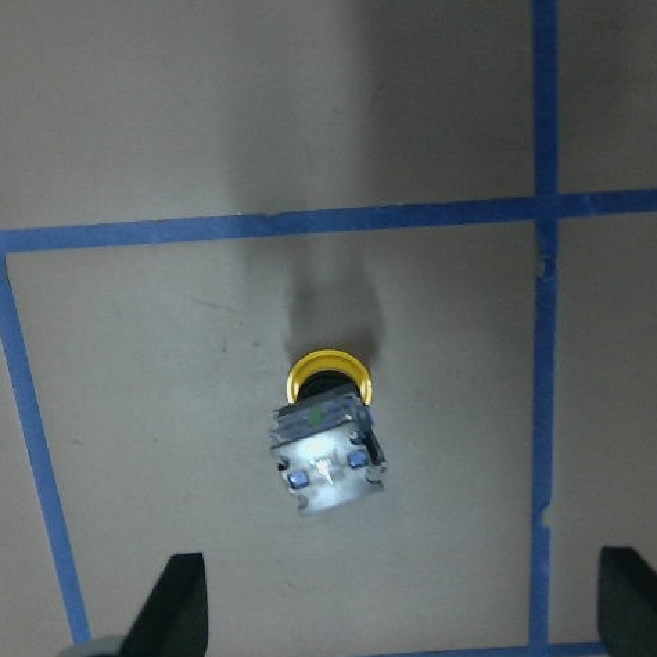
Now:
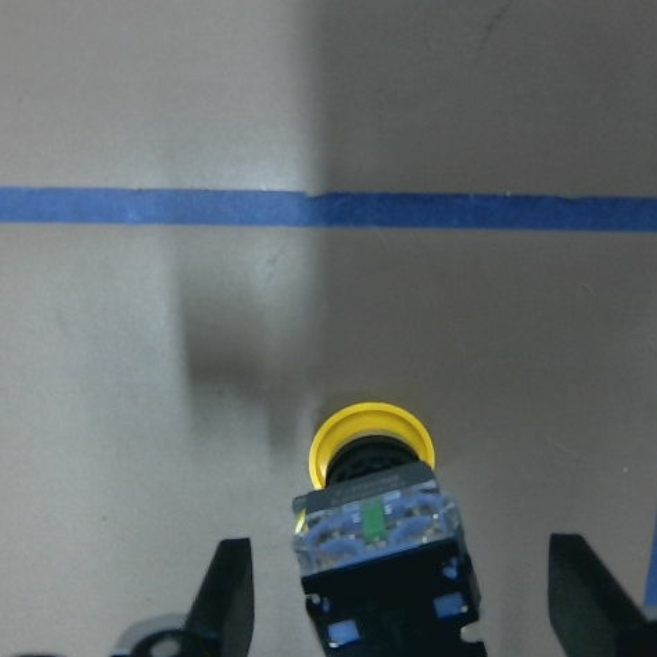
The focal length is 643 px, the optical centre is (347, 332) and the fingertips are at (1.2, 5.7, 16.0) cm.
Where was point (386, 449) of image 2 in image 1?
[330, 379]
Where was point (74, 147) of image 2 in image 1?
[113, 197]
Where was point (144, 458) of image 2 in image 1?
[178, 397]
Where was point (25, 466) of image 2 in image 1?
[101, 408]
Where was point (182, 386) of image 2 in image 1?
[198, 347]
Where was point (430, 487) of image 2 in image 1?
[349, 395]
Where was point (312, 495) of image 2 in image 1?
[284, 408]
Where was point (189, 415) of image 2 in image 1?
[204, 366]
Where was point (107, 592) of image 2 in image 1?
[161, 490]
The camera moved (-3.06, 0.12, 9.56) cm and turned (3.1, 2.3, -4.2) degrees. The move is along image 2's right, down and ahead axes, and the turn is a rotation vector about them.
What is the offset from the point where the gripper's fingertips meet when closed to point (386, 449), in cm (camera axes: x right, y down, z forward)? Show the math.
In image 1: (330, 379)
Lens distortion: small
With the camera's turn undone = (330, 379) rotated by (-3.1, -2.3, 4.2) degrees = (299, 412)
Disparity in x = 299 - 386 = -87 px
Pixels from centre = 299 - 347 = -48 px
Depth = (focal length * move right - pixels from centre * move ahead) / disparity = (643 * (-3.06) - (-48) * 9.56) / (-87) = (-1967.58 - (-458.88)) / (-87) = -1508.7 / (-87) = 17.3 cm
Right of the camera = (x - centre x) * depth / focal length = (386 - 347) * 17.3 / 643 = 1.0 cm
Down from the camera = (y - centre y) * depth / focal length = (449 - 332) * 17.3 / 643 = 3.1 cm
From the fingertips = (right, down, depth) - fingertips = (1.0, 3.1, 17.3) - (1.2, 5.7, 16.0) = (-0.2, -2.6, 1.3) cm
If I closed now, would that point be between the fingertips? no
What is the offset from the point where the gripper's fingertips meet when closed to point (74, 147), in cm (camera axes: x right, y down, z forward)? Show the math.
In image 1: (113, 197)
Lens distortion: small
With the camera's turn undone = (113, 197) rotated by (-3.1, -2.3, 4.2) degrees = (95, 213)
Disparity in y = 213 - 147 = 66 px
Pixels from centre = 213 - 332 = -119 px
Depth = (focal length * move down - pixels from centre * move ahead) / disparity = (643 * 0.12 - (-119) * 9.56) / 66 = (77.16 - (-1137.64)) / 66 = 1214.8 / 66 = 18.4 cm
Right of the camera = (x - centre x) * depth / focal length = (74 - 347) * 18.4 / 643 = -7.8 cm
Down from the camera = (y - centre y) * depth / focal length = (147 - 332) * 18.4 / 643 = -5.3 cm
From the fingertips = (right, down, depth) - fingertips = (-7.8, -5.3, 18.4) - (1.2, 5.7, 16.0) = (-9.0, -11.0, 2.4) cm
If I closed now, would that point be between the fingertips? no
